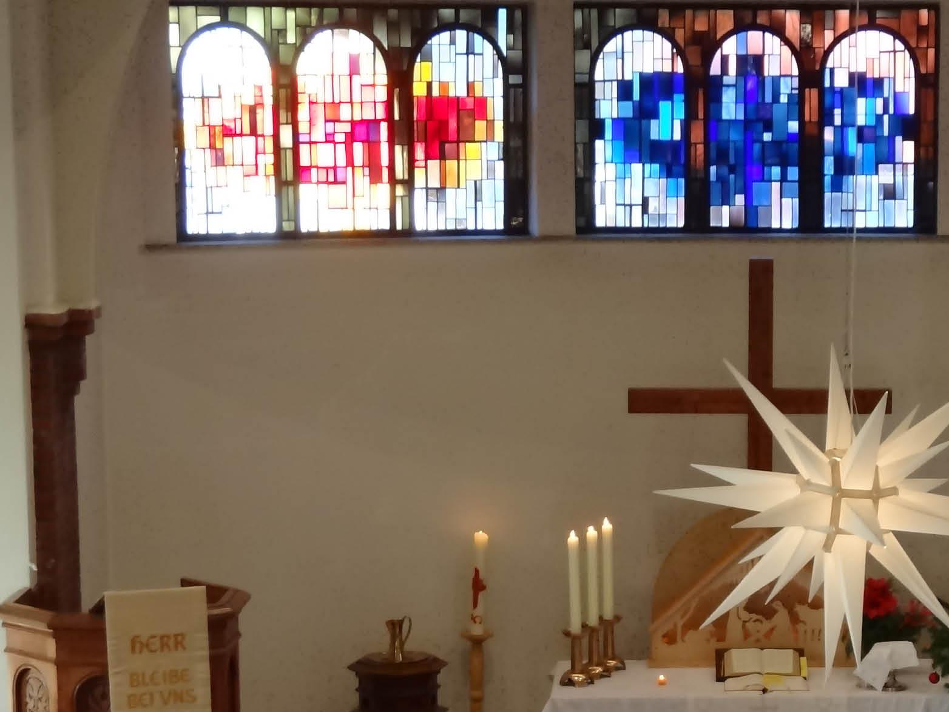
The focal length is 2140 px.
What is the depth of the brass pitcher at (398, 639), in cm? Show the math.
Opposite edges: (397, 618), (401, 661)
Real size ≈ 25.1 cm
Size in the image = √((401 - 397)² + (661 - 618)²) = 43 px
Depth = focal length · real size / size in the image = 2140 · 25.1 / 43 = 1249.2 cm
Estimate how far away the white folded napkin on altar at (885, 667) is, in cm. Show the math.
Opposite edges: (857, 665), (918, 665)
Real size ≈ 33.2 cm
Size in the image = 918 - 857 = 61 px
Depth = focal length · real size / size in the image = 2140 · 33.2 / 61 = 1164.7 cm
